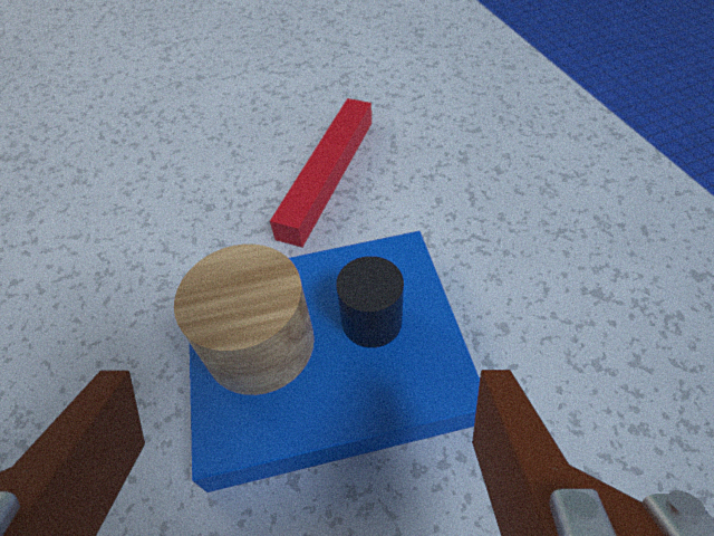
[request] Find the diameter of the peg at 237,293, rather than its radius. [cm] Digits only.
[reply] 3.8
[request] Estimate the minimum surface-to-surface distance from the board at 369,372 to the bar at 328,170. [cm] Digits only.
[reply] 1.6
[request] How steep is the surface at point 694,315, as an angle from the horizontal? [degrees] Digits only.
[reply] 0
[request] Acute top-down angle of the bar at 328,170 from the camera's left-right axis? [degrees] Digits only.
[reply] 69
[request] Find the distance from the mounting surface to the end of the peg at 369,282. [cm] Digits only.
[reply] 2.4
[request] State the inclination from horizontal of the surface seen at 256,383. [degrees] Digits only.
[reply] 90
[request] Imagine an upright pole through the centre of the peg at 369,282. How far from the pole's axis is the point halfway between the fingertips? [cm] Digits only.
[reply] 5.1
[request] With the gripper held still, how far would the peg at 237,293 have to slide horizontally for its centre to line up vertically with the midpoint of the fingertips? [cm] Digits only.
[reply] 4.9
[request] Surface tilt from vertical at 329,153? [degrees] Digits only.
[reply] 90
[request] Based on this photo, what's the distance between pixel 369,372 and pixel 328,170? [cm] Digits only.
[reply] 10.4
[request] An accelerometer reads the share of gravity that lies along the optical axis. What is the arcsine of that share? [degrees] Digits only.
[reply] 53
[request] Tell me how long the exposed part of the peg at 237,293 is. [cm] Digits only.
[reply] 3.1
